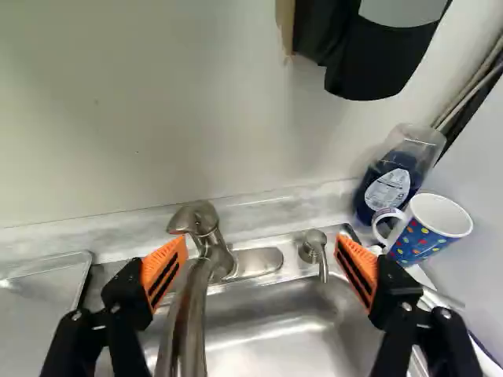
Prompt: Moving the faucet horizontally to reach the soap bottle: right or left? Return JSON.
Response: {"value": "right"}

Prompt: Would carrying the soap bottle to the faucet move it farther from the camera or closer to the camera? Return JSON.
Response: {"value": "closer"}

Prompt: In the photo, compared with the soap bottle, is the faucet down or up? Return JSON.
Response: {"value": "down"}

